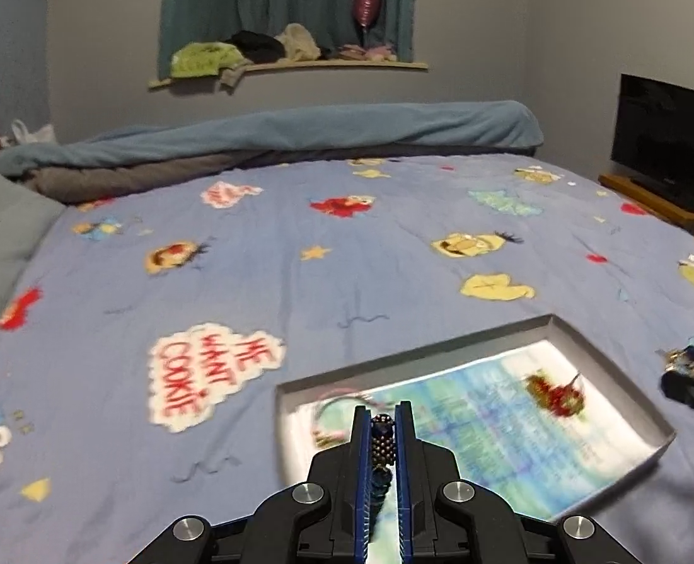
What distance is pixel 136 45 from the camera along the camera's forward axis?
1.63m

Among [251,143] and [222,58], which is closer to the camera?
[251,143]

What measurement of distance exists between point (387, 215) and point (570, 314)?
38.9 cm

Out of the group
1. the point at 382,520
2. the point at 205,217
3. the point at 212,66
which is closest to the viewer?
the point at 382,520

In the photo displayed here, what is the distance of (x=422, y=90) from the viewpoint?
2.17m

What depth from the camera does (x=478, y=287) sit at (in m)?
0.48

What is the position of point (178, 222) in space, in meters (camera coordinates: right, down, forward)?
(-0.346, -0.128, 0.740)

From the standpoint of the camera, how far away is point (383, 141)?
3.658 ft

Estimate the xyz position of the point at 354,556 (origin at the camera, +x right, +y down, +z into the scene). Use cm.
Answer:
(0.0, 4.9, 5.7)

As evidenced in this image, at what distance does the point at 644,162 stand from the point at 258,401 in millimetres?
1754

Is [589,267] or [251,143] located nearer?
[589,267]

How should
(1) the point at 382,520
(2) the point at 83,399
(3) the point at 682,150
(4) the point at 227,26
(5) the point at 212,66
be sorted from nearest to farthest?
1. (1) the point at 382,520
2. (2) the point at 83,399
3. (3) the point at 682,150
4. (5) the point at 212,66
5. (4) the point at 227,26

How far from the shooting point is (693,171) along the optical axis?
3.312 feet

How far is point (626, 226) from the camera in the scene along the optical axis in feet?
2.17

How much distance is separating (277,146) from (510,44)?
2014 millimetres

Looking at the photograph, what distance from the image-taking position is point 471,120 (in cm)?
114.3

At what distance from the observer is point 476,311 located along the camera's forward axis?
1.431ft

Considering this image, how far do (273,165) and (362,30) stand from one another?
1987mm

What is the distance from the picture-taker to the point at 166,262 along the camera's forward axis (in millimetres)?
597

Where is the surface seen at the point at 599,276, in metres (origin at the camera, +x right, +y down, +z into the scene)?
(0.373, -0.016, 0.491)

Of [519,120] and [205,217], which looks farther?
[519,120]

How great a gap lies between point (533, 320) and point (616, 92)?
1.84 m

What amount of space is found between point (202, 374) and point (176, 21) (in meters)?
2.23
